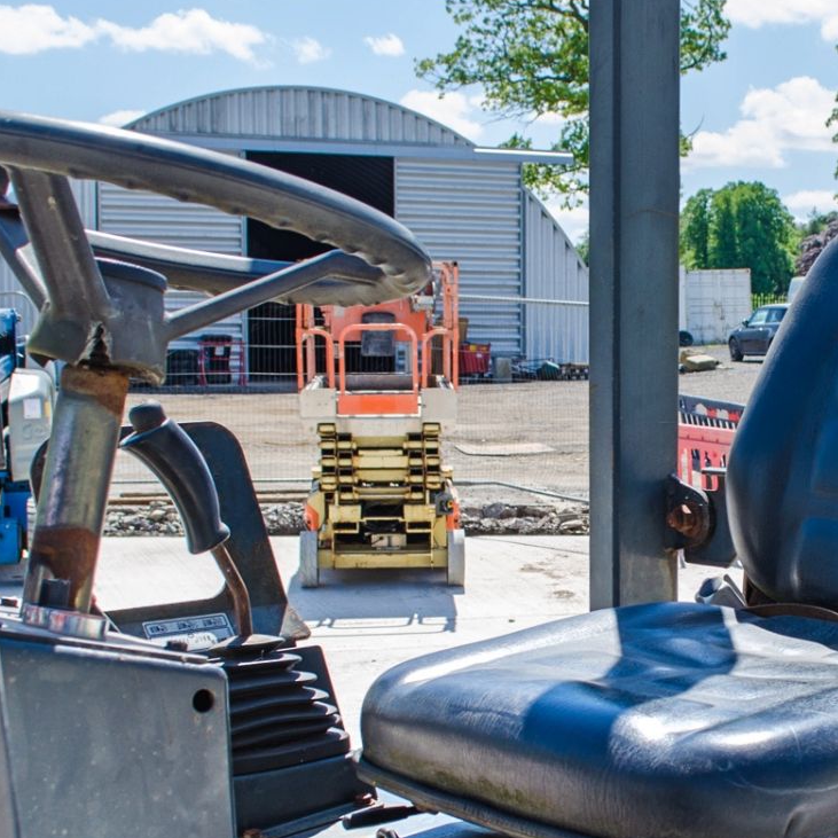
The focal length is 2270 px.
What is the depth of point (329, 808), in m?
1.851
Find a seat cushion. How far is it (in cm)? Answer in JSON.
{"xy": [705, 725], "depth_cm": 147.5}
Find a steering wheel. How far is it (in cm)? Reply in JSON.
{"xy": [128, 167], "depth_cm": 133.8}
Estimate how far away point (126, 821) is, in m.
1.257
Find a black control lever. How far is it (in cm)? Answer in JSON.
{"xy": [188, 493], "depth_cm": 162.3}
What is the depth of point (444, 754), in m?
1.610
